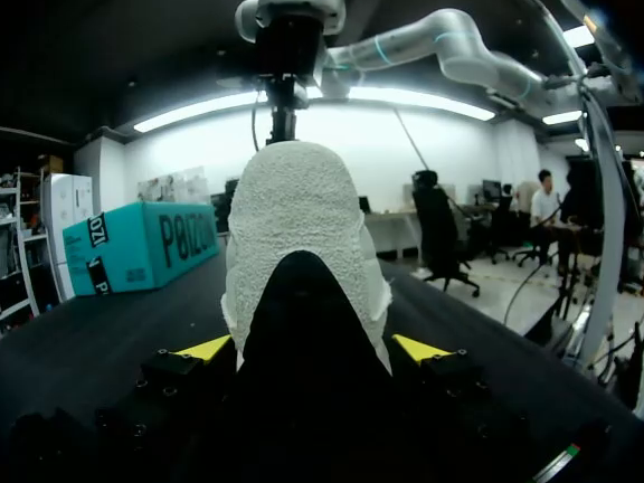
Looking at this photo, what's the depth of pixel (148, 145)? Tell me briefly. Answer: From the viewpoint of this photo, pixel (148, 145) is 2.74 metres away.
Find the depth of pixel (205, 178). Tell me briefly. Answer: From the lens, pixel (205, 178) is about 2.82 metres away.
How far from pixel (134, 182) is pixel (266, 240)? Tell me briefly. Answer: Between pixel (266, 240) and pixel (134, 182), the distance is 4.05 metres.
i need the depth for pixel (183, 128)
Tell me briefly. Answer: The camera sees pixel (183, 128) at a depth of 2.80 metres.
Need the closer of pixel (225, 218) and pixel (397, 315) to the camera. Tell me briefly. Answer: Between pixel (225, 218) and pixel (397, 315), the one that comes first in depth is pixel (397, 315).
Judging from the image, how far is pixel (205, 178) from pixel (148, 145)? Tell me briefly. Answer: The 3D distance between pixel (205, 178) and pixel (148, 145) comes to 1.33 metres.
